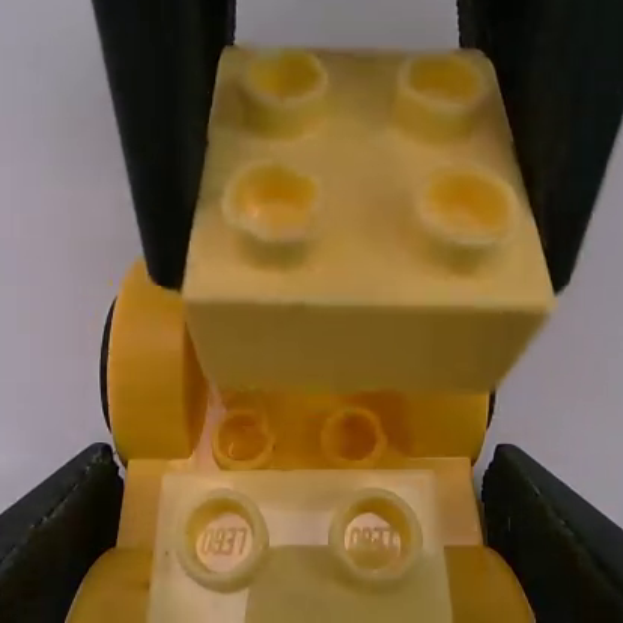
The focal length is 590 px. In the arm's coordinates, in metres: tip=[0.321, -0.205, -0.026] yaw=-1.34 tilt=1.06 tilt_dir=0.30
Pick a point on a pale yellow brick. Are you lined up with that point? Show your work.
Pale yellow brick: at (306, 569)
Going straight down, the gripper lands at: (297, 480)
Offset right in the image ≈ 0.004 m
Offset up in the image ≈ -0.016 m
Image right, in the arm's axes = (cos(yaw), sin(yaw)) = (cos(-1.34), sin(-1.34)) = (0.229, -0.973)
Image up, in the arm's axes = (-sin(yaw), cos(yaw)) = (0.973, 0.229)
Move = offset right · image right + offset up · image up = 0.004 · (0.229, -0.973) + (-0.016) · (0.973, 0.229) = (-0.015, -0.008) m
Goal = tip + move = (0.321, -0.205) + (-0.015, -0.008) = (0.306, -0.213) m
Distance to move = √((-0.015)² + (-0.008)²) = 0.017 m
Lined up (within 0.02 m)? 0.017 < 0.02, so yes
